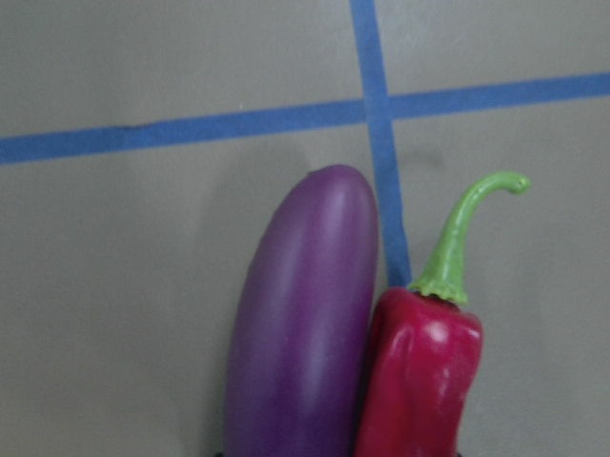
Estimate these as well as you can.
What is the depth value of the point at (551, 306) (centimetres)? 18.0
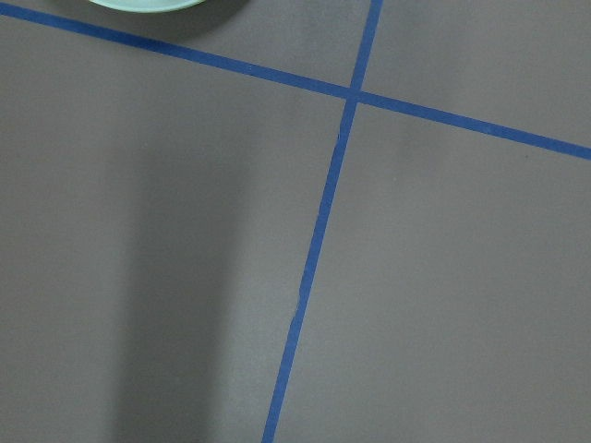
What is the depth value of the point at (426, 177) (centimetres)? 38.6
